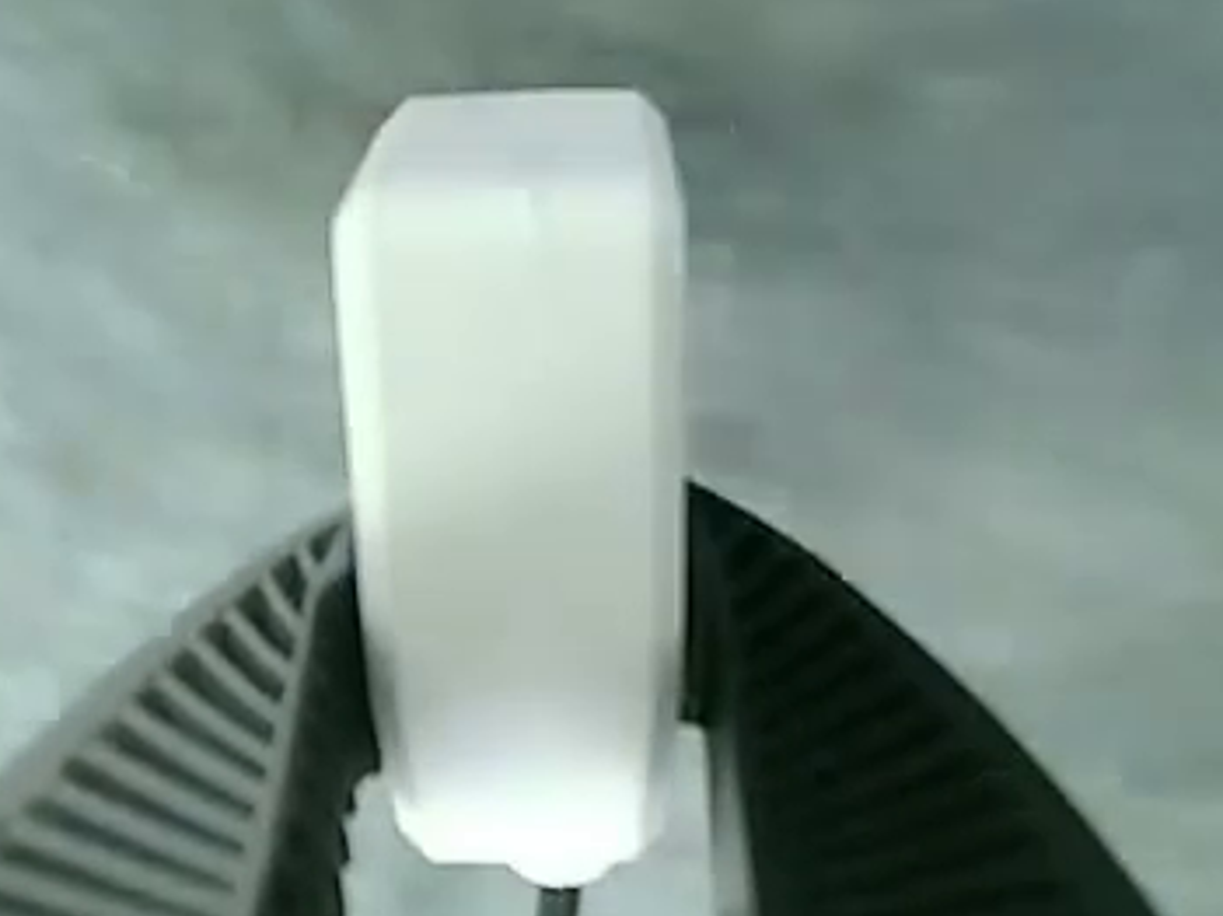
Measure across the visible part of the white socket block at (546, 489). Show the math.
Real size ≈ 2.3 cm
Endpoints: (351, 489), (683, 489)
Size in pixels = 683 − 351 = 332 px
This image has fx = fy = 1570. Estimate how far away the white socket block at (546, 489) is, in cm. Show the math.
Depth = focal length × real size / size in pixels = 1570 × 2.3 / 332 = 10.9 cm
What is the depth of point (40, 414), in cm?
16.4
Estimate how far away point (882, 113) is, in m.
0.144
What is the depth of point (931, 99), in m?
0.143
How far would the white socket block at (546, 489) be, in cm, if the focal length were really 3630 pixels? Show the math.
Depth = focal length × real size / size in pixels = 3630 × 2.3 / 332 = 25.1 cm
